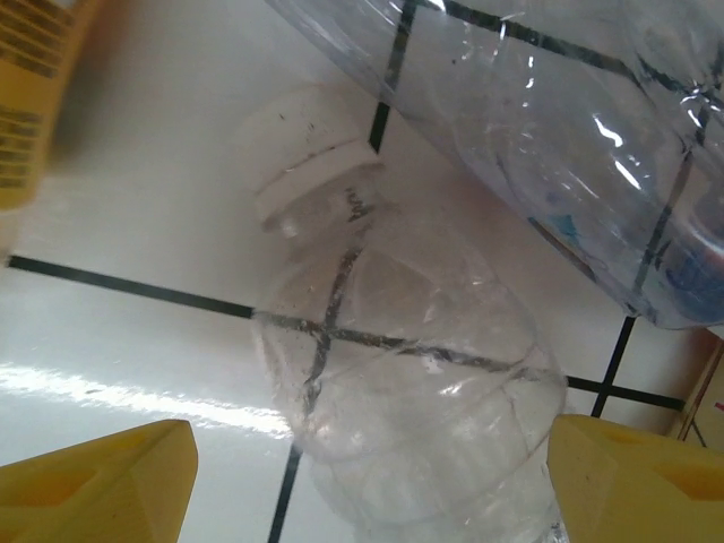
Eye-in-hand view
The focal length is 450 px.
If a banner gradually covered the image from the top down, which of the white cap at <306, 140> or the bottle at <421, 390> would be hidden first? The white cap
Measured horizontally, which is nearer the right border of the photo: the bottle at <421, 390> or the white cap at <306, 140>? The bottle
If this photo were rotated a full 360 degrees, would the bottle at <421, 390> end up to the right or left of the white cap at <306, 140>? Right
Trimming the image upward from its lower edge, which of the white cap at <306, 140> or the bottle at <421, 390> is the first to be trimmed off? The bottle
